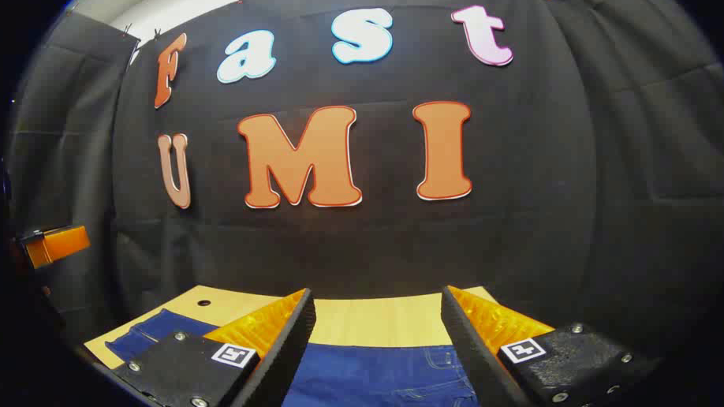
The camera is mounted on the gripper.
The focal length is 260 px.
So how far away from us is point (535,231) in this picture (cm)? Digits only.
65.2
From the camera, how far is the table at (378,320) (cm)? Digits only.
62.6
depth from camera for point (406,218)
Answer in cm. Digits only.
67.6
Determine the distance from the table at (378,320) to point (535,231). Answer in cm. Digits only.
55.8
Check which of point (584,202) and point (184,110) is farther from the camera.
point (184,110)
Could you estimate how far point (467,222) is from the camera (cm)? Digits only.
67.4
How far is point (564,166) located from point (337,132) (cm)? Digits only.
67.6
